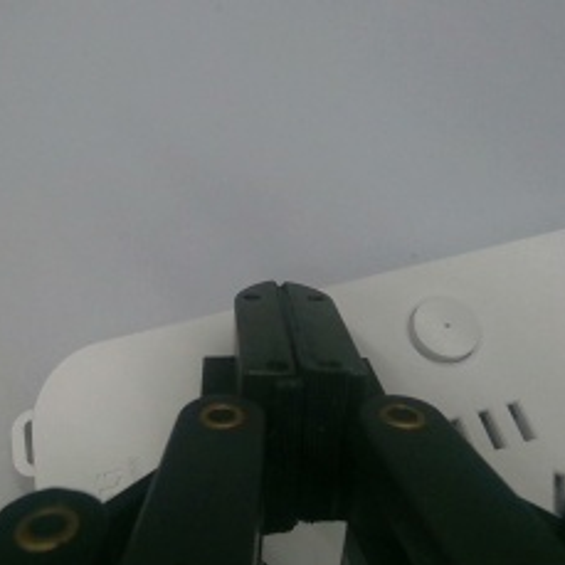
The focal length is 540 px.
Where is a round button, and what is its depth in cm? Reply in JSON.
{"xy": [442, 326], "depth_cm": 11.8}
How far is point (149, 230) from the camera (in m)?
0.172
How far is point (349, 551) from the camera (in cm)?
7.6
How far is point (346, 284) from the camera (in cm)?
12.6
